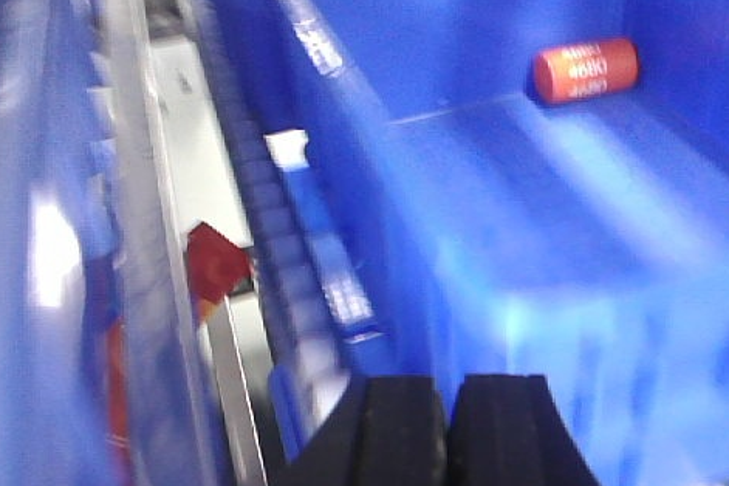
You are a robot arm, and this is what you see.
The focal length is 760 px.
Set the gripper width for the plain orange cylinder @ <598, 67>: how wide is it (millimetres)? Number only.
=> 45
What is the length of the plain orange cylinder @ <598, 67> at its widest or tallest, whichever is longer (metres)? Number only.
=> 0.089
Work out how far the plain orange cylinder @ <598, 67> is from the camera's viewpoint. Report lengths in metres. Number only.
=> 0.645
